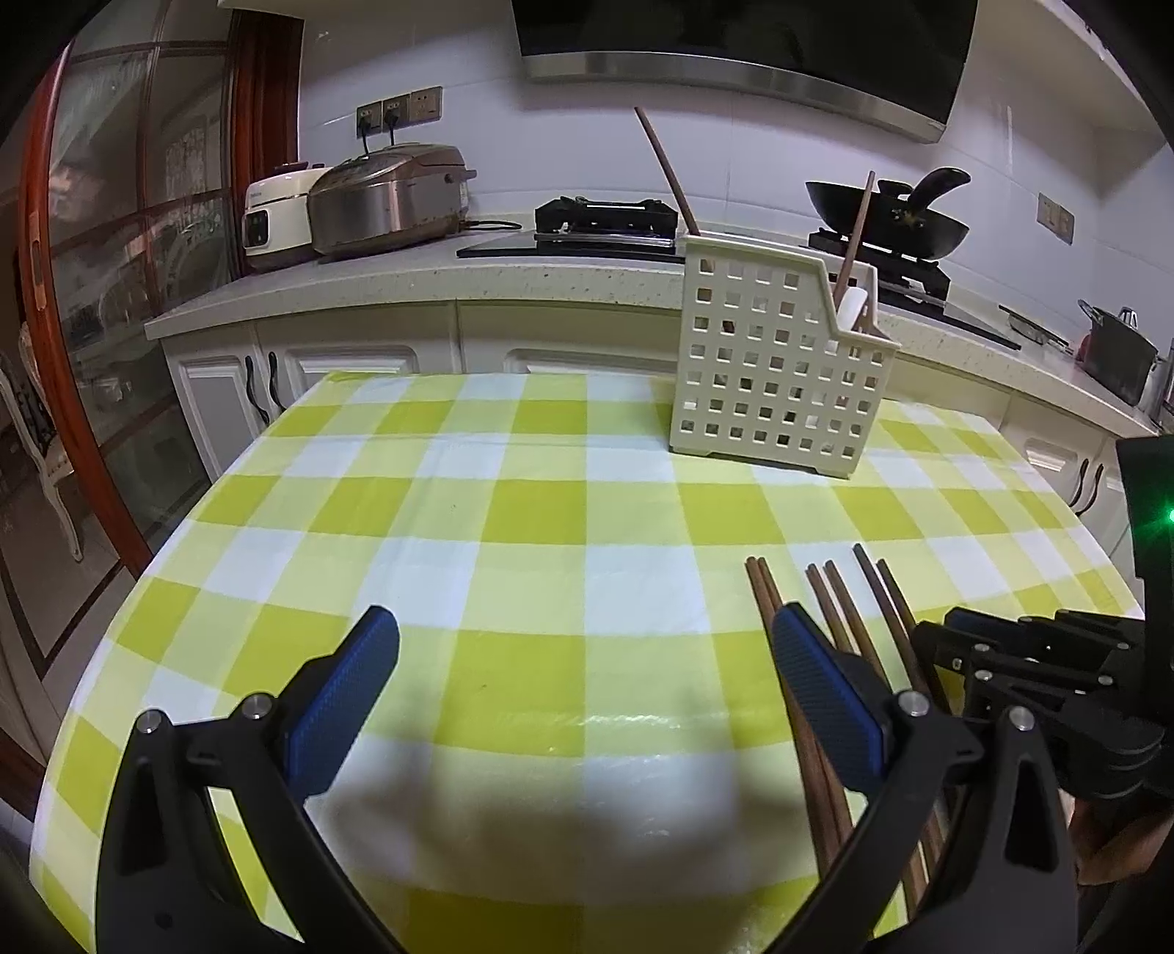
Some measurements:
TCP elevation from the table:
2.4 inches
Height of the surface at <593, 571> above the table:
0.0 inches
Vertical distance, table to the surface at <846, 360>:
3.5 inches
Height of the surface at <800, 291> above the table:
5.0 inches
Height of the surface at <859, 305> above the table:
4.7 inches
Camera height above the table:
6.5 inches
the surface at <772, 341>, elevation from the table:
3.6 inches
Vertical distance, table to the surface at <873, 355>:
3.8 inches
